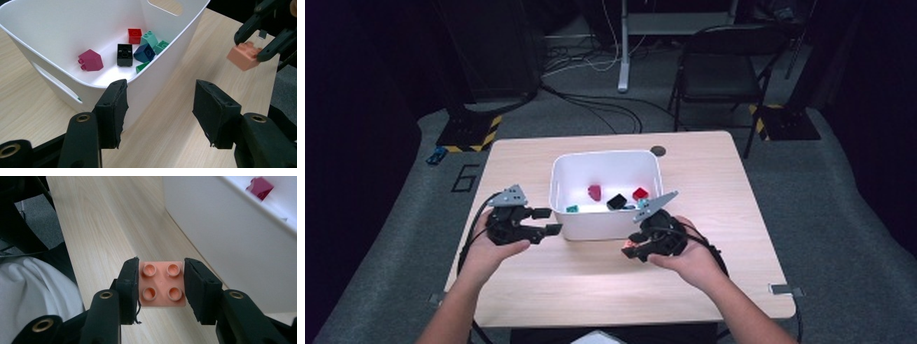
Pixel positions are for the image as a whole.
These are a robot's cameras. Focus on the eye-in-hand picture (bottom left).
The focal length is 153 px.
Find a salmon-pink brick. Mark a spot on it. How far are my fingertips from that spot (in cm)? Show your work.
Where the fingertips would meet: pixel (160, 268), depth ≈ 11.2 cm
Salmon-pink brick: pixel (162, 283), depth ≈ 10.0 cm
Forward = object depth - fingertip depth = 10.0 - 11.2 = -1.2 cm
Right of the fingertips ≈ 0.0 cm
Down from the fingertips ≈ 0.9 cm
Straight-line distance = √(forward² + right² + down²) = √((-1.2)² + 0.0² + 0.9²) = 1.5 cm
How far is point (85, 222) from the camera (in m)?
0.307
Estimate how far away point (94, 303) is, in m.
0.062
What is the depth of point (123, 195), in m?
0.324
